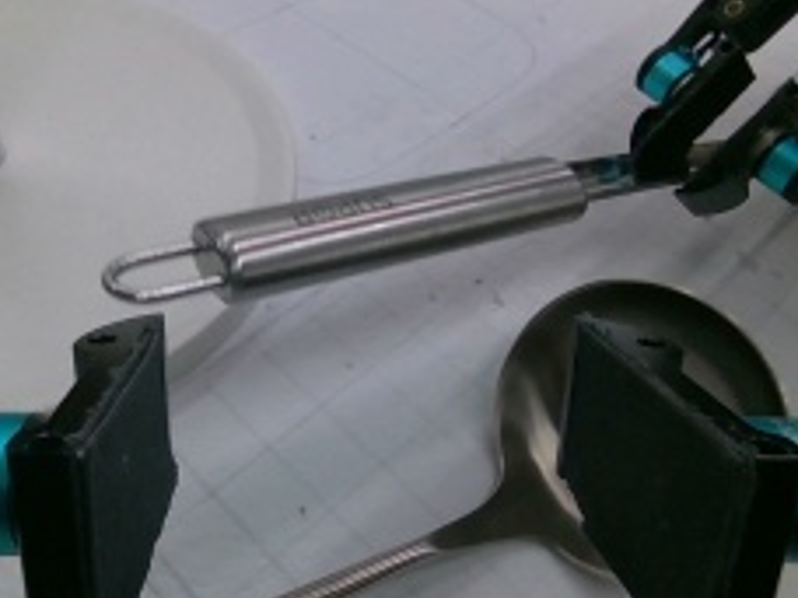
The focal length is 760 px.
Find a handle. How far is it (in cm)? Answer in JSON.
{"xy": [285, 246], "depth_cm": 17.7}
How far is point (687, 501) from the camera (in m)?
0.076
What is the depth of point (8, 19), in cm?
29.5
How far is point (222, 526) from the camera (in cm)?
18.9
